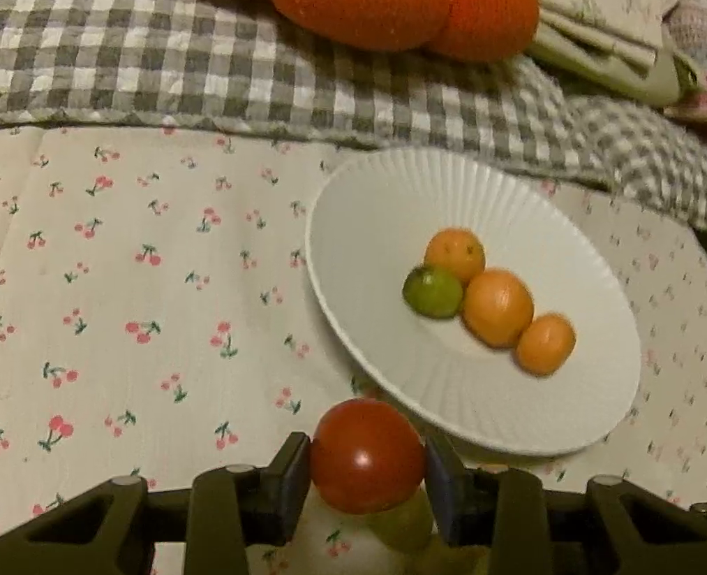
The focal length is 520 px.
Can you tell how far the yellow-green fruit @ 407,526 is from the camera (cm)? 20.4
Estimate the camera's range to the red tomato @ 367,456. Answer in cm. 13.7
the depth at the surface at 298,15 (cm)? 32.0
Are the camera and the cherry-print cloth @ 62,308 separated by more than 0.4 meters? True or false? False
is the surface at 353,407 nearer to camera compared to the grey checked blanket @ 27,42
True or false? True
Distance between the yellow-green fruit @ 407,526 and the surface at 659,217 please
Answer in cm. 41.6
